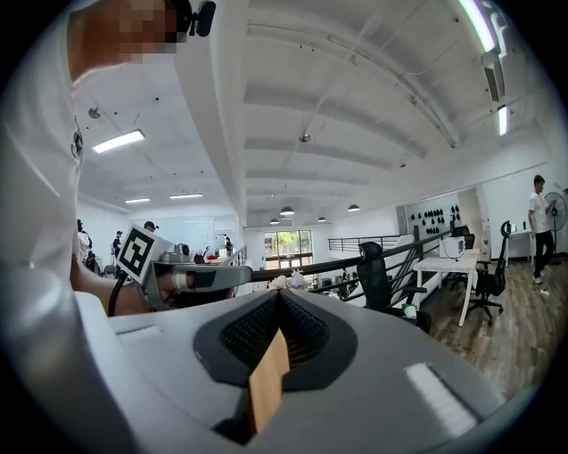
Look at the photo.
What is the true 3D distance from the spot at pixel 191,130 to the spot at pixel 359,177? (in meters)
Answer:
6.58 m
Tell me which of the spot at pixel 359,177 and the spot at pixel 295,262 sits nearer to the lens.
Answer:
the spot at pixel 359,177
what is distance of the spot at pixel 382,129 to the camera
(in meters)
Answer:
2.53 m
How far does the camera sit from the spot at pixel 364,169? (in meters)
Answer:
4.81 m
Can you tell if the spot at pixel 224,206 is closer to the camera than the spot at pixel 167,259? (Y/N)
Answer:
N
What depth does the camera see the spot at pixel 191,130 at? (in meters)
Answer:
2.35 m
